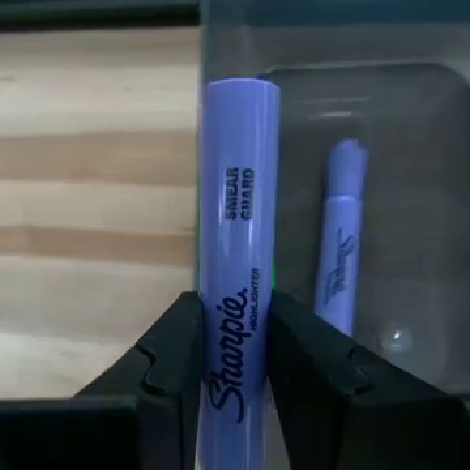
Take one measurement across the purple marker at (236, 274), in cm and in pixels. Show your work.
True span ~ 1.6 cm
Endpoints: (199, 273), (271, 275)
Span in the image = sqrt((271 - 199)**2 + (275 - 273)**2) = 72 px
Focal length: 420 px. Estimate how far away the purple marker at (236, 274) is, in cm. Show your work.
Distance from the camera = focal length * true span / span in the image = 420 * 1.6 / 72 = 9.3 cm
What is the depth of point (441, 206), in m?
0.207
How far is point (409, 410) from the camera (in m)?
0.044
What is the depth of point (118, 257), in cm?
23.0
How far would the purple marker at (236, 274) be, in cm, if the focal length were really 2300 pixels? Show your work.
Distance from the camera = focal length * true span / span in the image = 2300 * 1.6 / 72 = 51.1 cm
